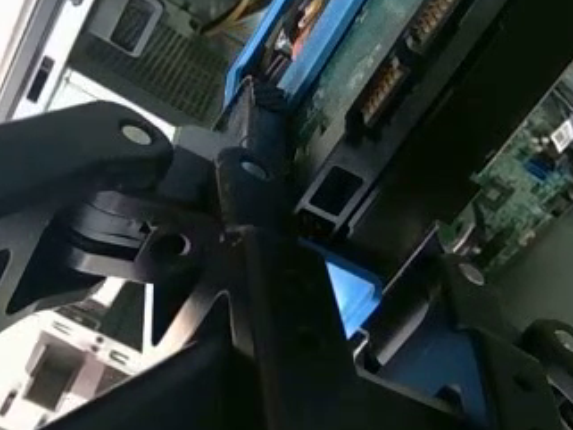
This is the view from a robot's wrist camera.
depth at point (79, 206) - 4.0 in
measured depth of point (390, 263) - 5.2 in
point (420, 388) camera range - 4.3 in
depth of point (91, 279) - 4.2 in
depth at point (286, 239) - 3.8 in
